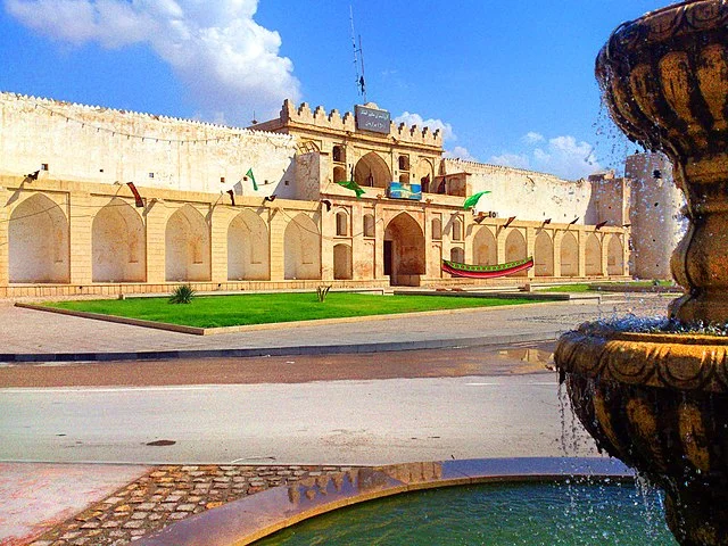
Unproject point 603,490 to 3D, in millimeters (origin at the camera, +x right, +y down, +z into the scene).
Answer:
(1435, 1306, 4141)

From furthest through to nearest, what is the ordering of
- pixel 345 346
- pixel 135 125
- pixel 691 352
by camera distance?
pixel 135 125, pixel 345 346, pixel 691 352

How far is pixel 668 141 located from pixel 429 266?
37.2m

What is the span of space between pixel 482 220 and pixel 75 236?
83.7 ft

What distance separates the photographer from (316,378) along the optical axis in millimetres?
9500

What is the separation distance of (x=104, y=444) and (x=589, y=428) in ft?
14.5

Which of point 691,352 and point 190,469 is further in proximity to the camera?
point 190,469

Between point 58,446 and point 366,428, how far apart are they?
2.57m

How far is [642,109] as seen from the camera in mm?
2740

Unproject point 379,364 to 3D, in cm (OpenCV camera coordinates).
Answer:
(24, 145, 1093)

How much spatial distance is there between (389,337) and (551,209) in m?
42.5

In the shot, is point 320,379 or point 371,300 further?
point 371,300

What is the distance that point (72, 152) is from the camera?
29.1 m

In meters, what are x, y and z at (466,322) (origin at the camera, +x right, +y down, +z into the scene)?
(2.67, 1.28, 17.91)

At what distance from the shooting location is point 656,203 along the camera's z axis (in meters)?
53.5

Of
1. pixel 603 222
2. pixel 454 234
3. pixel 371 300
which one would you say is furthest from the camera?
pixel 603 222

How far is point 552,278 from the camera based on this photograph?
147 feet

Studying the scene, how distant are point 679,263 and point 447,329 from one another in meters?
13.2

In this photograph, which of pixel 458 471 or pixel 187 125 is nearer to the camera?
pixel 458 471

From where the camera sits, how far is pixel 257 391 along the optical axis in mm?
8359

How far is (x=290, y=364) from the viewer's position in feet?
36.3

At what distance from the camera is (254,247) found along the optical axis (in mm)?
33719

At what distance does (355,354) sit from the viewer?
12352mm
